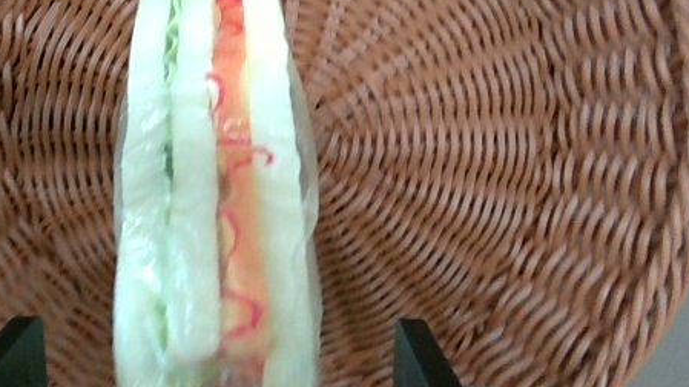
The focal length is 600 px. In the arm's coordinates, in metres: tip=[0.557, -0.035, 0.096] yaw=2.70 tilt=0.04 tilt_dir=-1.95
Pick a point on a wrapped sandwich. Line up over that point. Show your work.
Wrapped sandwich: at (220, 206)
Going straight down, the gripper lands at: (223, 327)
Offset right in the picture: about 0.001 m
Offset up in the picture: about 0.036 m
Picture right, in the arm's axes = (cos(yaw), sin(yaw)) = (cos(2.70), sin(2.70)) = (-0.904, 0.427)
Picture up, in the arm's axes = (-sin(yaw), cos(yaw)) = (-0.427, -0.904)
Move = offset right * picture right + offset up * picture up = 0.001 * (-0.904, 0.427) + 0.036 * (-0.427, -0.904) = (-0.016, -0.032) m
New position = tip + move = (0.557, -0.035) + (-0.016, -0.032) = (0.541, -0.067) m
Length of the move = sqrt((-0.016)^2 + (-0.032)^2) = 0.036 m
Lined up before moving (within 0.02 m)? 0.036 >= 0.02, so no
